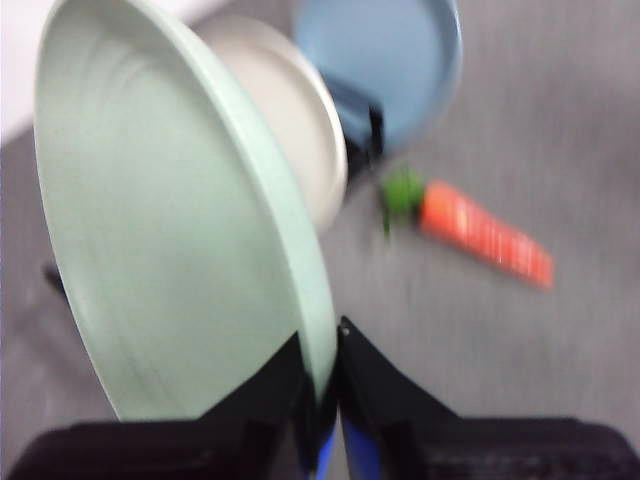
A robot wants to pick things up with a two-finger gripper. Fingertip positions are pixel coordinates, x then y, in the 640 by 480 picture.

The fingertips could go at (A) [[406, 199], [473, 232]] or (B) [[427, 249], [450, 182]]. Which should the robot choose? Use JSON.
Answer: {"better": "B", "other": "too_narrow"}

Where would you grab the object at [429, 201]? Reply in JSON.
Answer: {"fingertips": [[422, 243], [455, 189]]}

